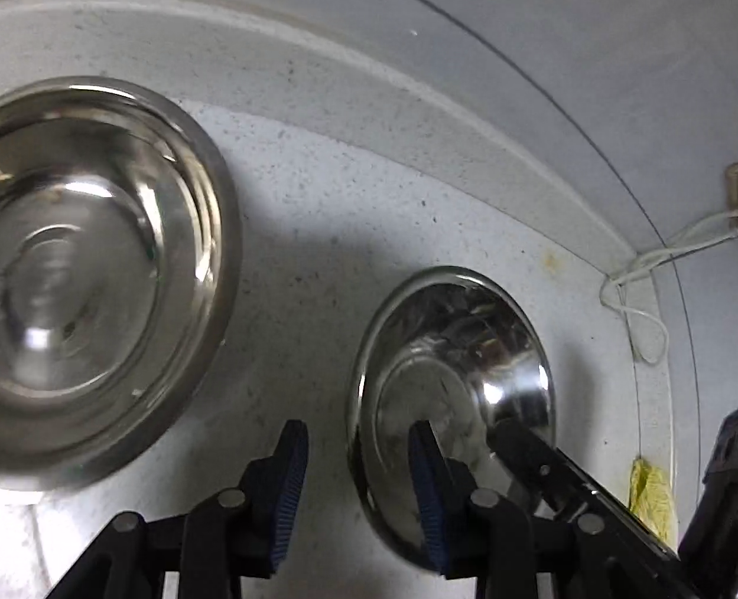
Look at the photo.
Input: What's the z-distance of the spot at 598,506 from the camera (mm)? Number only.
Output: 101
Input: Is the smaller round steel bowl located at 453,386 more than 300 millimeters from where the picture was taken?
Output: nope
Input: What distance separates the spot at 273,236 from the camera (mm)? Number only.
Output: 140
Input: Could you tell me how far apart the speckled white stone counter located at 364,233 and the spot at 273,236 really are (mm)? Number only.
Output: 45
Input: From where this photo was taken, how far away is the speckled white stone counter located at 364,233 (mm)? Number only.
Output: 166
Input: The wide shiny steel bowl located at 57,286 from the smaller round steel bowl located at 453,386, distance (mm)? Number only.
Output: 169
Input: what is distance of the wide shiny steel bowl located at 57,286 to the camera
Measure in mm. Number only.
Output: 88
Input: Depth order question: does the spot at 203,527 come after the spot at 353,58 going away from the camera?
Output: nope
